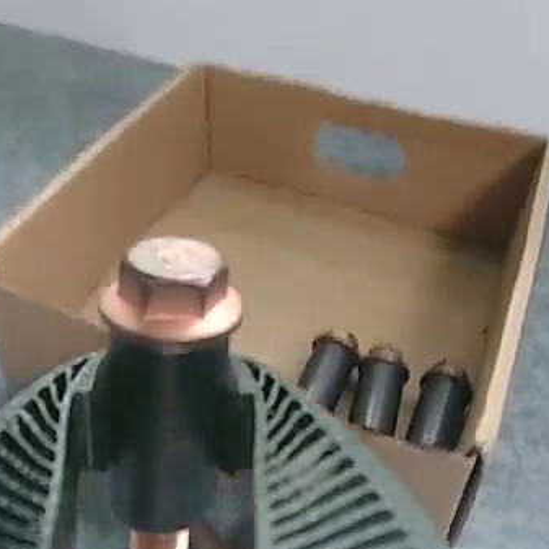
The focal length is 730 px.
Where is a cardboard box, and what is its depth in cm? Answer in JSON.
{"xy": [380, 222], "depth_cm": 41.5}
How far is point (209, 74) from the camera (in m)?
0.40
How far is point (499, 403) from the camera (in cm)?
22.9
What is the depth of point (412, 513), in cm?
8.8
